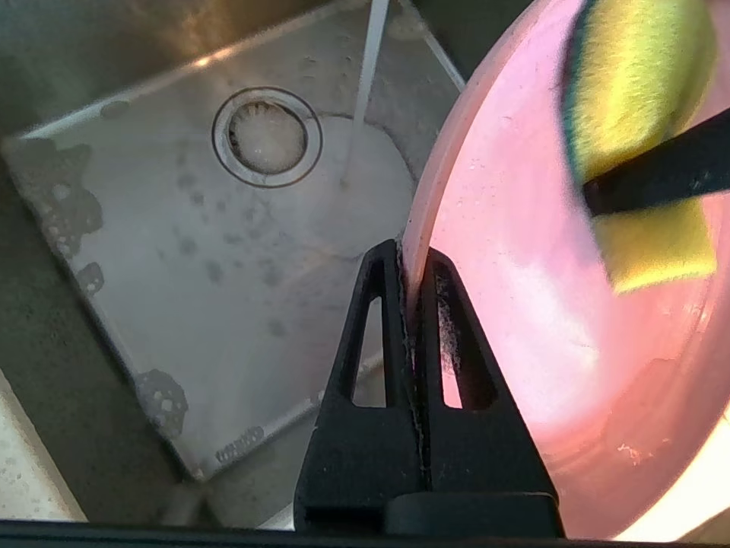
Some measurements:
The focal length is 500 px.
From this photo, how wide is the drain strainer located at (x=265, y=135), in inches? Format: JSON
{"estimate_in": 4.6}

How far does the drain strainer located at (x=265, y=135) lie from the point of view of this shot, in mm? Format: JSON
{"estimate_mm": 536}

